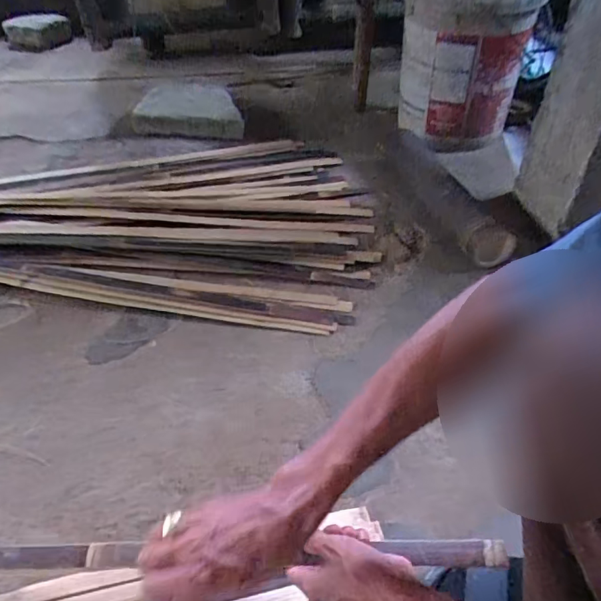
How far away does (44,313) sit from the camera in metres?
0.892

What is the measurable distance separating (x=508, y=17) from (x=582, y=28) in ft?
0.668

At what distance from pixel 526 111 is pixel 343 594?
1271mm

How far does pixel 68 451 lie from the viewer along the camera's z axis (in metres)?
0.703

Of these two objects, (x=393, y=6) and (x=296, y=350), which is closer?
(x=296, y=350)

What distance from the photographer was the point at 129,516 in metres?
0.638

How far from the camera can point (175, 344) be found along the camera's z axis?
837mm

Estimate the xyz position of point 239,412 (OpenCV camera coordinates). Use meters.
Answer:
(-0.089, 0.161, 0.746)

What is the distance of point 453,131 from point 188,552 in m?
1.091

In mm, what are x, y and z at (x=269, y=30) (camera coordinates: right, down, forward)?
(-100, -870, 1670)

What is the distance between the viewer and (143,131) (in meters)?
1.365

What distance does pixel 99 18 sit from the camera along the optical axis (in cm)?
195.3

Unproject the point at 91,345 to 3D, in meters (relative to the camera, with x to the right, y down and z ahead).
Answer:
(-0.343, 0.074, 0.849)

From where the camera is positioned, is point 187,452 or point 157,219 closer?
point 187,452

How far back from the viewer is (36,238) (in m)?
0.993

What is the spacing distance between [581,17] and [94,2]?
1720mm

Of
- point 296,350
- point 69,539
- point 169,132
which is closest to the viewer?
point 69,539

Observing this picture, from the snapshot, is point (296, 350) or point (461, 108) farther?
point (461, 108)

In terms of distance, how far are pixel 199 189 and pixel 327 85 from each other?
24.16 inches

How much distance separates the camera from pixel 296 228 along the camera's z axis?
3.408 ft

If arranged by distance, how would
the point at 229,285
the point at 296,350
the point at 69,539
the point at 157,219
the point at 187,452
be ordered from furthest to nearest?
the point at 157,219, the point at 229,285, the point at 296,350, the point at 187,452, the point at 69,539

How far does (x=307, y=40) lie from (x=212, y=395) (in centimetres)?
145.8

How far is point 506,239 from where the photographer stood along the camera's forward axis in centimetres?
95.1
